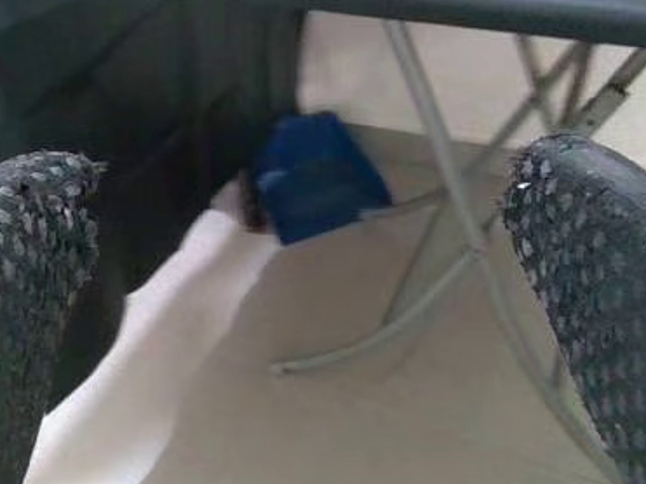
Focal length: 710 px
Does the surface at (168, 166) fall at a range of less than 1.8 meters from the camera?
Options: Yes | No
Yes
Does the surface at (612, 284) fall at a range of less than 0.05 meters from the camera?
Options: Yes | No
No
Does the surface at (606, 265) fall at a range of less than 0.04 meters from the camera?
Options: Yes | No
No
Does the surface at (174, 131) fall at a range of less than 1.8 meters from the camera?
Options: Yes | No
Yes
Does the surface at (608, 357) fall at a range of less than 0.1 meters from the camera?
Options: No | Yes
Yes
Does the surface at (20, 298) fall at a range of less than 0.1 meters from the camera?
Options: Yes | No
Yes
